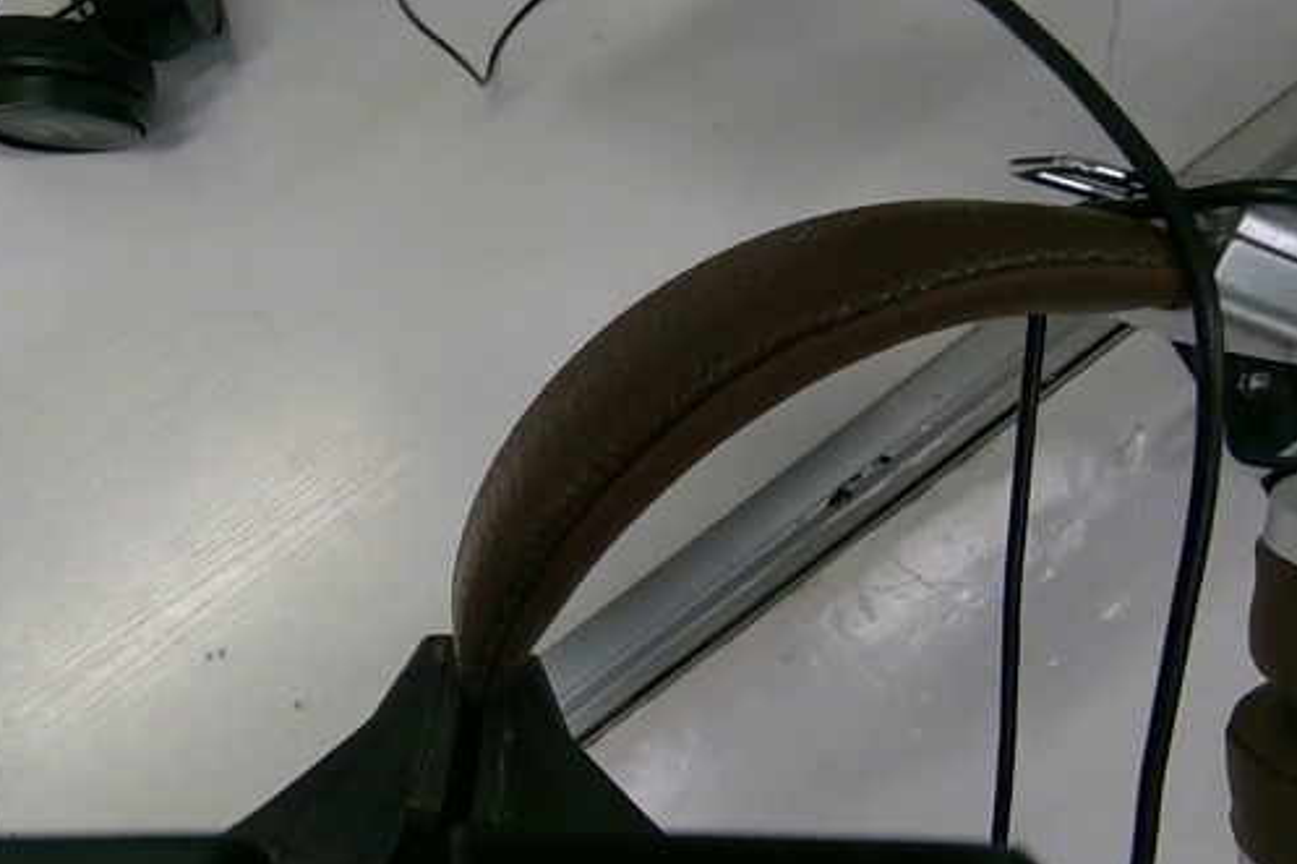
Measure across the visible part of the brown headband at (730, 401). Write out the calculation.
True span ≈ 7.8 cm
Edge pixels: (459, 554), (1074, 209)
Span in pixels = √((1074 − 459)² + (554 − 209)²) = 705 px
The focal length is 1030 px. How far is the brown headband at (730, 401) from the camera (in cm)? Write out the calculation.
Distance = focal length × true span ÷ span in pixels = 1030 × 7.8 ÷ 705 = 11.4 cm
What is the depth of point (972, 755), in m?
0.450
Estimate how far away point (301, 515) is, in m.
0.432
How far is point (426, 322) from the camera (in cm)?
43.1
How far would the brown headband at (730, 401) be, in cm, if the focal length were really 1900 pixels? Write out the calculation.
Distance = focal length × true span ÷ span in pixels = 1900 × 7.8 ÷ 705 = 21.0 cm
